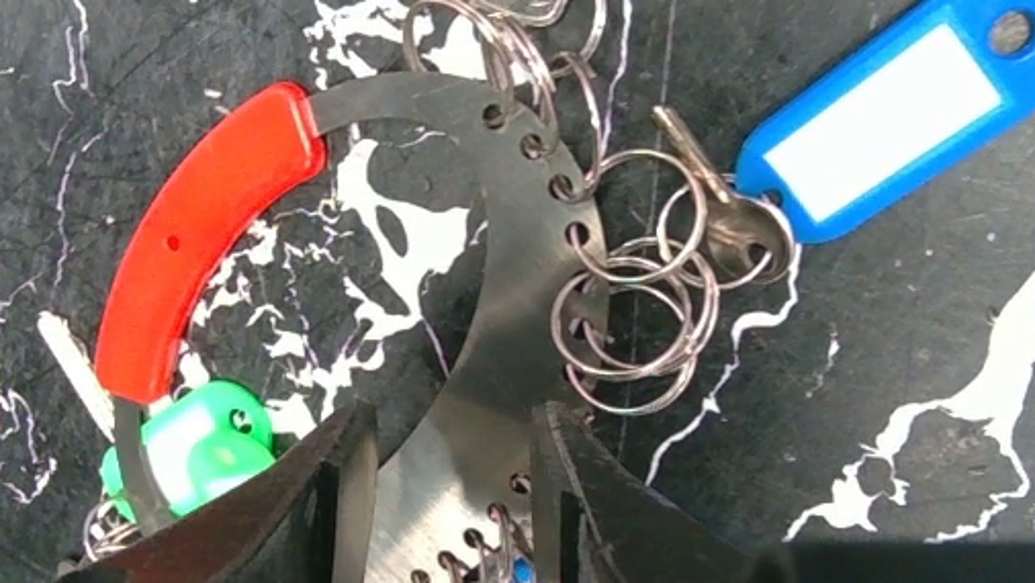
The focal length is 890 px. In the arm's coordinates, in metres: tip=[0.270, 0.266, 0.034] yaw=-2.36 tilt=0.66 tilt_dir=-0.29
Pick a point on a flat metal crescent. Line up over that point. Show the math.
Flat metal crescent: pixel (493, 285)
Going straight down, the gripper lands at: (477, 390)
Gap right in the picture ≈ 0.002 m
Gap up in the picture ≈ 0.019 m
Picture right, in the arm's axes = (cos(yaw), sin(yaw)) = (cos(-2.36), sin(-2.36)) = (-0.710, -0.704)
Picture up, in the arm's axes = (-sin(yaw), cos(yaw)) = (0.704, -0.710)
Move = gap right × picture right + gap up × picture up = 0.002 × (-0.710, -0.704) + 0.019 × (0.704, -0.710) = (0.012, -0.015) m
New position = tip + move = (0.270, 0.266) + (0.012, -0.015) = (0.282, 0.251) m
Length of the move = √(0.012² + (-0.015)²) = 0.019 m
Lined up before moving (within 0.02 m)? 0.019 < 0.02, so yes
